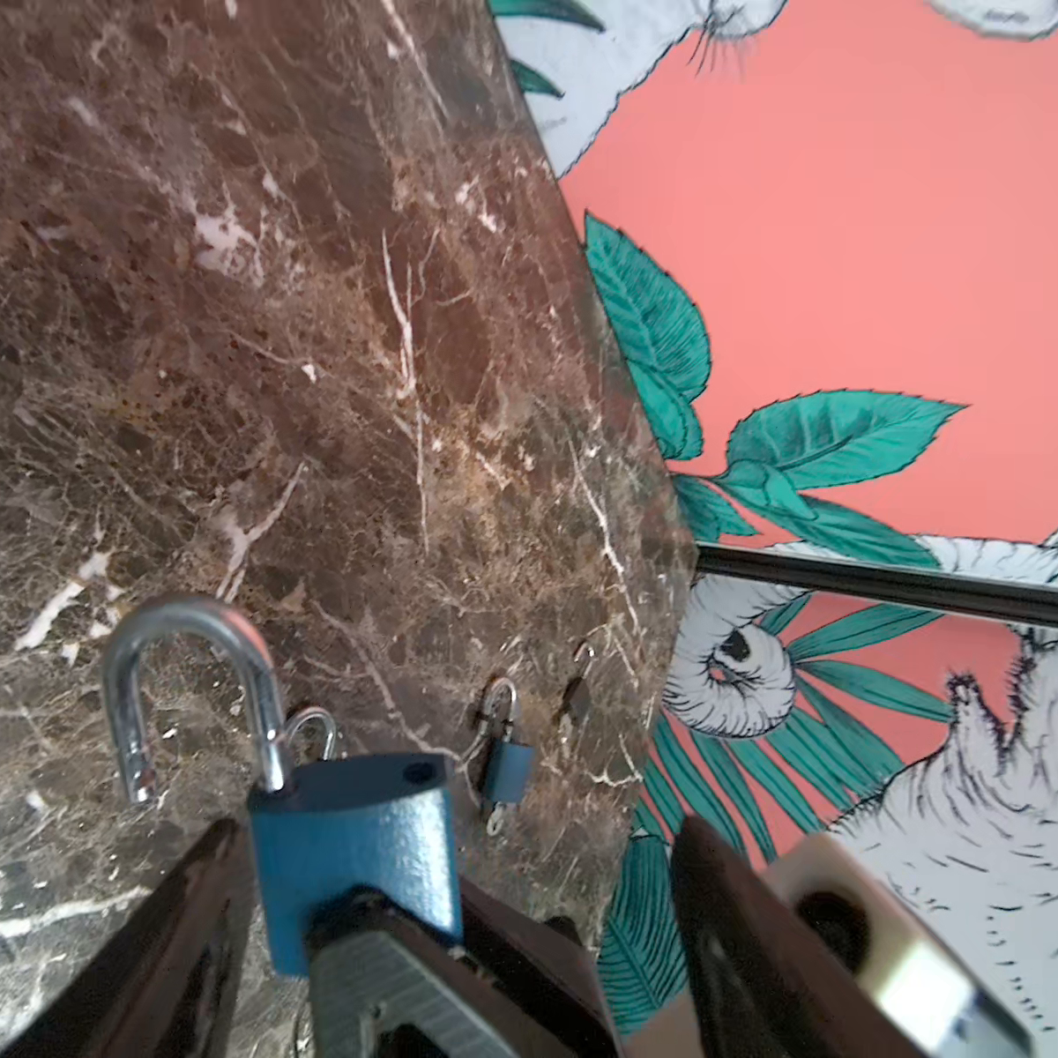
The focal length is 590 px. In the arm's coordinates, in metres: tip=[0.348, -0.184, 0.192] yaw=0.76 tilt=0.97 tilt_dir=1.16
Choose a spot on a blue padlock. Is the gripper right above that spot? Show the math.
Blue padlock: pixel (356, 860)
Spot straight below the gripper: (361, 804)
Error right in the picture ≈ -0.001 m
Error up in the picture ≈ -0.010 m
Picture right, in the arm's axes = (cos(yaw), sin(yaw)) = (cos(0.76), sin(0.76)) = (0.725, 0.689)
Picture up, in the arm's axes = (-sin(yaw), cos(yaw)) = (-0.689, 0.725)
Move = error right * picture right + error up * picture up = -0.001 * (0.725, 0.689) + (-0.010) * (-0.689, 0.725) = (0.006, -0.008) m
New position = tip + move = (0.348, -0.184) + (0.006, -0.008) = (0.354, -0.192) m
Distance to move = sqrt(0.006^2 + (-0.008)^2) = 0.010 m
Lined up (within 0.02 m)? 0.010 < 0.02, so yes
